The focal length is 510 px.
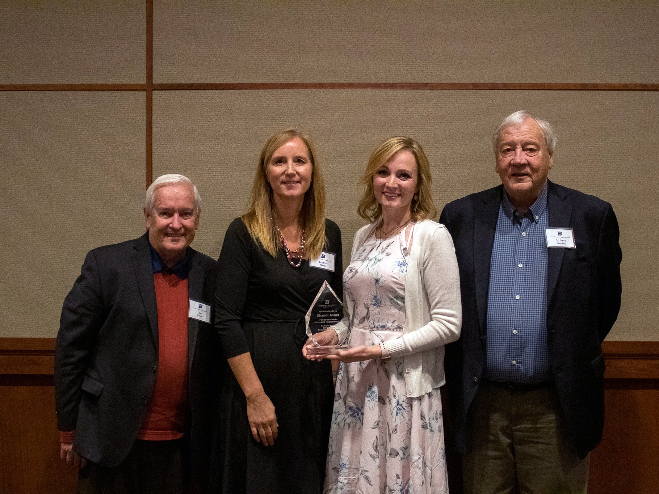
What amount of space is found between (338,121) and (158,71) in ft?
3.13

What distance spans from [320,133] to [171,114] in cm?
77

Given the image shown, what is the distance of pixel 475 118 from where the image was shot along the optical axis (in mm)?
2602

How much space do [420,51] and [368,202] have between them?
3.21ft

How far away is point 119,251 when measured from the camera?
1.99 metres

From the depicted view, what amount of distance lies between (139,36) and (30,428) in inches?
82.1

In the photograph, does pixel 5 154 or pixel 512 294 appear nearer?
pixel 512 294

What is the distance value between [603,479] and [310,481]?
1.64 metres

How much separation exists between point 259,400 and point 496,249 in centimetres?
106

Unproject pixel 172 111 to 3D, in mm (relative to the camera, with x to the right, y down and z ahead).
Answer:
(-799, -690, 2597)

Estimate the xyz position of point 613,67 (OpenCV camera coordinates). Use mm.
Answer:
(1448, -917, 2619)

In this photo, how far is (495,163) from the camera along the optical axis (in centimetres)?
262

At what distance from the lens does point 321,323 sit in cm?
181

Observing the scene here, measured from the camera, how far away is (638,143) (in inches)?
103

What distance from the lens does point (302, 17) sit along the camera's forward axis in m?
2.60

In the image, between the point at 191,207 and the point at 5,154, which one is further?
the point at 5,154

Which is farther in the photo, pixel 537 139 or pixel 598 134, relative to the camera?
pixel 598 134

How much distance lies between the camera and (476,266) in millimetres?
1950

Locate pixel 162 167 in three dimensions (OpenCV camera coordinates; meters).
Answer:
(-0.85, -0.41, 2.61)

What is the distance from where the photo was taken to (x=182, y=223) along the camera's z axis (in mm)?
1982

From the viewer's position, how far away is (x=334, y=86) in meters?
2.59
